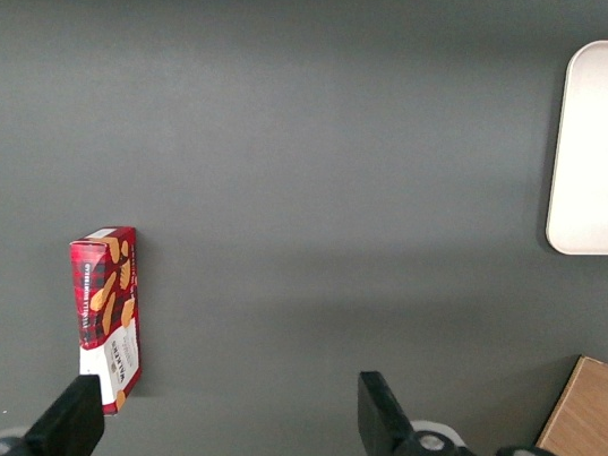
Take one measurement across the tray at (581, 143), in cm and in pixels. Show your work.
Physical span ≈ 24.9 cm
Endpoints: (581, 48), (581, 255)
Span in the image = 255 - 48 = 207 px
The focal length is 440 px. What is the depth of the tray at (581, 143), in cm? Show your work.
Depth = focal length × physical span / span in the image = 440 × 24.9 / 207 = 52.9 cm
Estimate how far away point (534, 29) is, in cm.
51.0
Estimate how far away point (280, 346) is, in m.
0.571
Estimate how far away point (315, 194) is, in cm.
53.8
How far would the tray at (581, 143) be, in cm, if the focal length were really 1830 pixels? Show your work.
Depth = focal length × physical span / span in the image = 1830 × 24.9 / 207 = 220.1 cm
